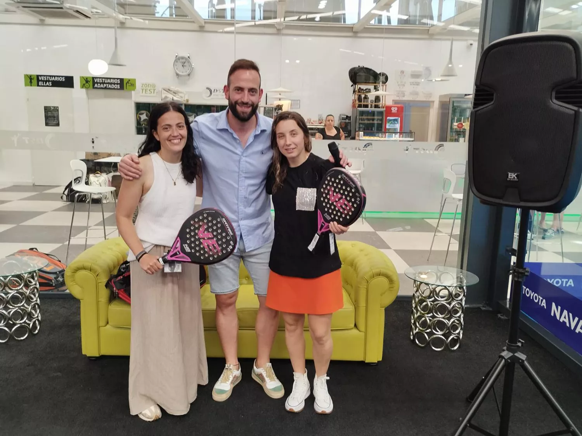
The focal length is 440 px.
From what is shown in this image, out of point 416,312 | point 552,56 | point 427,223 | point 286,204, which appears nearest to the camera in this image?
point 552,56

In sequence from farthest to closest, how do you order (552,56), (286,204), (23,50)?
(23,50), (286,204), (552,56)

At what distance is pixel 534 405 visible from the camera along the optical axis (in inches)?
85.4

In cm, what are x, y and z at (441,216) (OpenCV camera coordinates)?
(140, -2, 410)

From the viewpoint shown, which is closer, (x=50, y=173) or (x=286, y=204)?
(x=286, y=204)

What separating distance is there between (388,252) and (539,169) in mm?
2872

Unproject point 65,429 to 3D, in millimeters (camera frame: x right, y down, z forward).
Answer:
(-983, 923, 1922)

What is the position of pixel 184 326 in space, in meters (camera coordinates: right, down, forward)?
(-0.48, 0.49, 2.01)

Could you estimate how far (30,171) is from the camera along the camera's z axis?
3.69 metres

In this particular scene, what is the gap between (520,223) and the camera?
65.3 inches

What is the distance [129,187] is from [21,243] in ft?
9.95

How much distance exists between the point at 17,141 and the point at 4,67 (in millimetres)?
575

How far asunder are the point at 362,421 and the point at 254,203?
1.12 metres

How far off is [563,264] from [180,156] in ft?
7.65

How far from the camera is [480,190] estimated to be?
5.22ft

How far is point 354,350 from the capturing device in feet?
8.13

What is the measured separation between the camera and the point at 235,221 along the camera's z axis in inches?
79.3

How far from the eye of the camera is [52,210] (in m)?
4.08

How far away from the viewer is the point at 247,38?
3934mm

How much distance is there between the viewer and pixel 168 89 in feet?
12.7

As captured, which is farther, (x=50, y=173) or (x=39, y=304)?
(x=50, y=173)

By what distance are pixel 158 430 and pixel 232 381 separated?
416 mm
